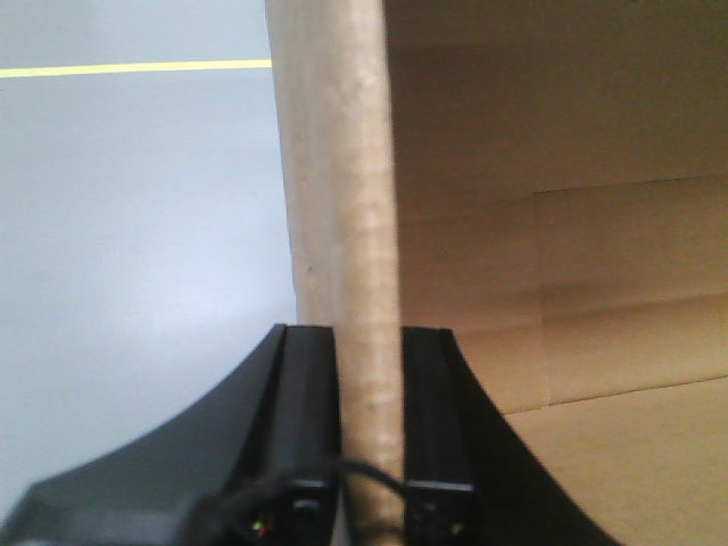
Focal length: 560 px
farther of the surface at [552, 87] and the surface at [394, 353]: The surface at [552, 87].
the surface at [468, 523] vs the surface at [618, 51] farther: The surface at [618, 51].
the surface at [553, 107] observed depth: 0.324 m.
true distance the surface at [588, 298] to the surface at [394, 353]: 0.288 m.
